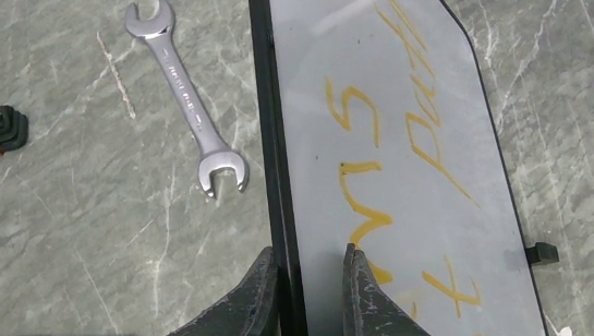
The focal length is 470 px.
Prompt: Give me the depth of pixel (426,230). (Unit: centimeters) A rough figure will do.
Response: Roughly 20cm.

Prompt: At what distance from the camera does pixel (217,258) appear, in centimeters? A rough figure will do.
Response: Around 40cm.

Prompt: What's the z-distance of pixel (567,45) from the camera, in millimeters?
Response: It's about 433mm away.

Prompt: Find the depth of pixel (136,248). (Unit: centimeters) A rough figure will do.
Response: That's 41cm.

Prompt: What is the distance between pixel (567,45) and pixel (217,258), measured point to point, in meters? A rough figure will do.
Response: 0.38m

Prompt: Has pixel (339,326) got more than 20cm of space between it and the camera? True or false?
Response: false

